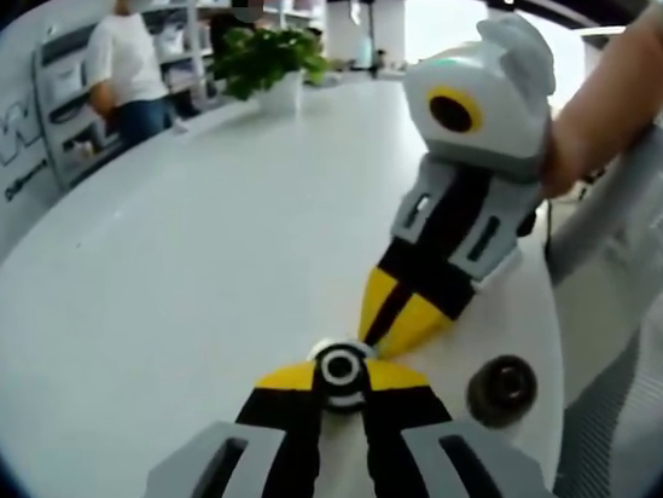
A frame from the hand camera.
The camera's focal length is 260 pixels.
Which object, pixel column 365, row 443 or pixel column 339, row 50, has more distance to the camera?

It's pixel column 339, row 50.

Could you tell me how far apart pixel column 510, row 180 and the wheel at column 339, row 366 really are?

Somewhere around 131 mm.

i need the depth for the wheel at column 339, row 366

126 mm or so.

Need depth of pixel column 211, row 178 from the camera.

Roughly 365 mm from the viewpoint.

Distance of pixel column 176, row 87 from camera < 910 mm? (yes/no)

No

